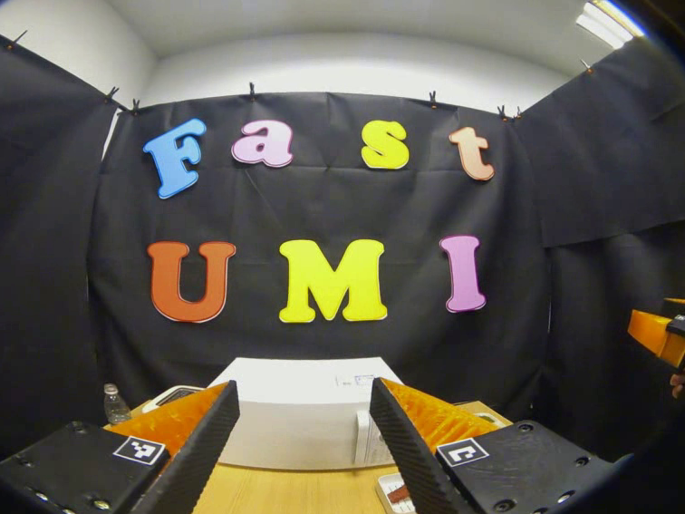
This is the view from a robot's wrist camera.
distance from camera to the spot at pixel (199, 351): 757 mm
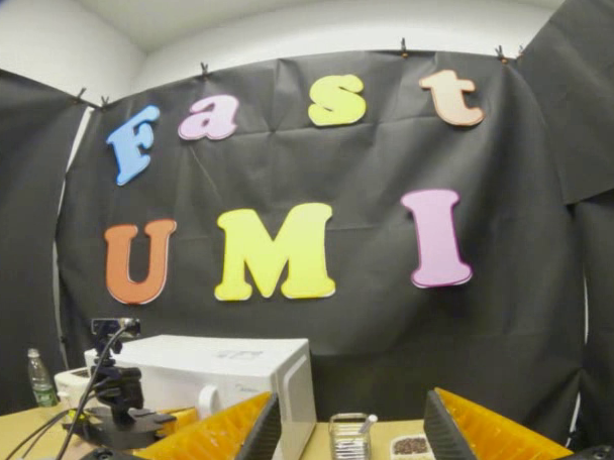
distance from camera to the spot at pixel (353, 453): 470 mm
